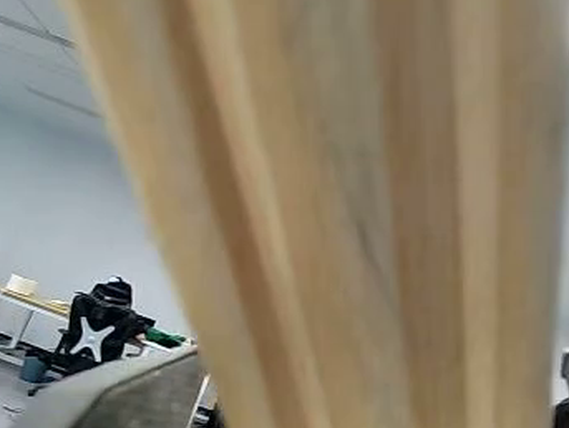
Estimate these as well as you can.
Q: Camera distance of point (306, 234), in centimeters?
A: about 6.0 cm
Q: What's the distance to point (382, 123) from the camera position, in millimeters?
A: about 55 mm
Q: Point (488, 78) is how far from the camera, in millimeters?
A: about 55 mm
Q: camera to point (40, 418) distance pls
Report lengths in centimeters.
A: about 6.6 cm
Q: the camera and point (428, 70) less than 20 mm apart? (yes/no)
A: no
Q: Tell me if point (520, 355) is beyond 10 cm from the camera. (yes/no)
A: no
